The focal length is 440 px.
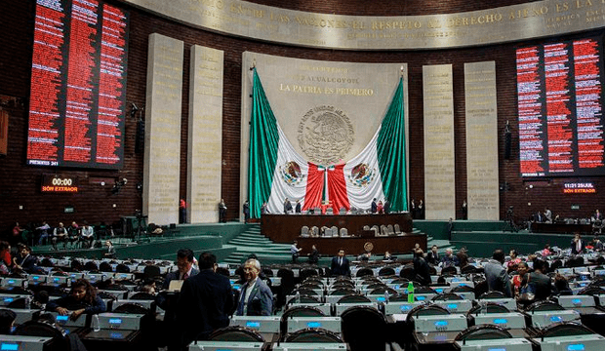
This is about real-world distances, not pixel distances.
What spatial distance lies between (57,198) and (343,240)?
10400 millimetres

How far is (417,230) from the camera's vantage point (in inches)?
823

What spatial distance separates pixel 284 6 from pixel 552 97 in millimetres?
14052

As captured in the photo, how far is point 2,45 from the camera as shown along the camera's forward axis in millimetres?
14343

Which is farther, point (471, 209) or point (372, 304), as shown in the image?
point (471, 209)

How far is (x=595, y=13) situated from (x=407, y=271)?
18.6m

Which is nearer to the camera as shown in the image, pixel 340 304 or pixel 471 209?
pixel 340 304

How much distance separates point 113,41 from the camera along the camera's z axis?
17566mm

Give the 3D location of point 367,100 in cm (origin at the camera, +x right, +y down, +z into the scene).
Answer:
(353, -406, 2372)

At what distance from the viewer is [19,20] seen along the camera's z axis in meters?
14.7

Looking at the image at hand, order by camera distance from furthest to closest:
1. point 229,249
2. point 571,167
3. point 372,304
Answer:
point 571,167 → point 229,249 → point 372,304

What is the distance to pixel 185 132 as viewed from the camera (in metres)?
20.3

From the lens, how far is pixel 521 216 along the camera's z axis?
70.9ft

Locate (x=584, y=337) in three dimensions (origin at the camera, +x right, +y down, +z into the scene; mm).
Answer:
(2243, 1295, 3470)

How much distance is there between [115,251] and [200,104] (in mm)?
8627

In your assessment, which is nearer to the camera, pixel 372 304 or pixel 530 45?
pixel 372 304

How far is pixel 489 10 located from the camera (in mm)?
22717

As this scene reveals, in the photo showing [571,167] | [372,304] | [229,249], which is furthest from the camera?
[571,167]

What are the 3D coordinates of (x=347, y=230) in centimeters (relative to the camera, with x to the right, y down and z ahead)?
(180, 218, 1724)

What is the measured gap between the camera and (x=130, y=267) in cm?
992

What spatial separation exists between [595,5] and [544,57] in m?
3.00

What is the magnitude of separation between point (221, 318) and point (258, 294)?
2.51ft

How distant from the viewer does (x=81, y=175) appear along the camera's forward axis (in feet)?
53.9
